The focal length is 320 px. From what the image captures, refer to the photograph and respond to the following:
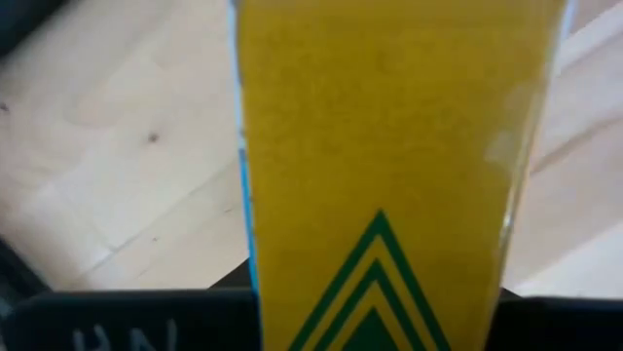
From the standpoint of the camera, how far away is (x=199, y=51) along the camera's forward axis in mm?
146

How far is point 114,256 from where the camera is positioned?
6.50 inches

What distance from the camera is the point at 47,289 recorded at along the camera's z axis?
6.61 inches

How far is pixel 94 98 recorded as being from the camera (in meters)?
0.150

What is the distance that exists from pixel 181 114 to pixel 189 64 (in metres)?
0.024

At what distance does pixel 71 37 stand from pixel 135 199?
3.17 inches

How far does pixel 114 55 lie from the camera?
146 mm

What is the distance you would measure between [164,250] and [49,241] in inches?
2.41

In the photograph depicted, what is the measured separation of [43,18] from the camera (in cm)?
14.2

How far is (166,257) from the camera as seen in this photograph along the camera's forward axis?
0.541ft

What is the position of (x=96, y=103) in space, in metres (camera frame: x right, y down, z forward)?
(-0.105, -0.036, 0.151)

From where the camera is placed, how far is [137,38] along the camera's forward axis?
145 millimetres

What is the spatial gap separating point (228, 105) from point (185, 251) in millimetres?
78

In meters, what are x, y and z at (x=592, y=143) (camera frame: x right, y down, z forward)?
(0.137, -0.017, 0.153)

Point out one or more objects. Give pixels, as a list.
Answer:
- green chevrons (380, 283)
- yellow crayon box (389, 147)
